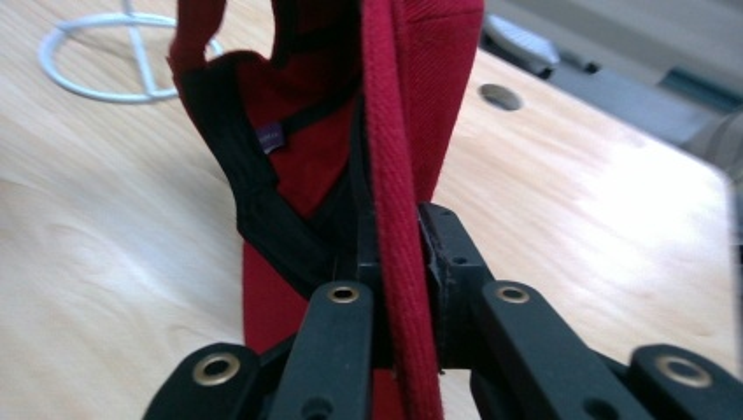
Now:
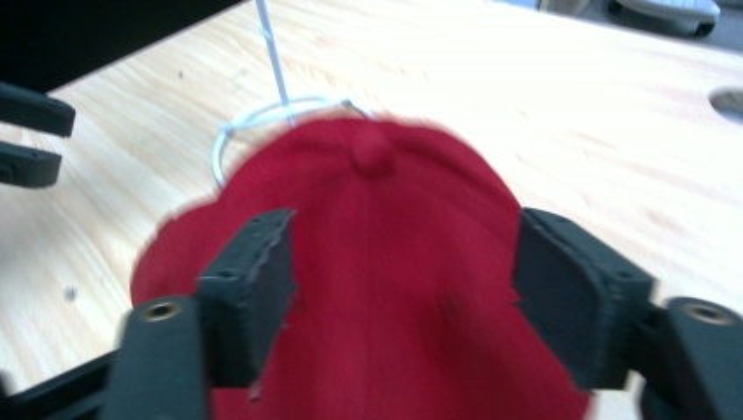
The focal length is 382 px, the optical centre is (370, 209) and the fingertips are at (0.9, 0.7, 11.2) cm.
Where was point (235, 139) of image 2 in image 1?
[75, 40]
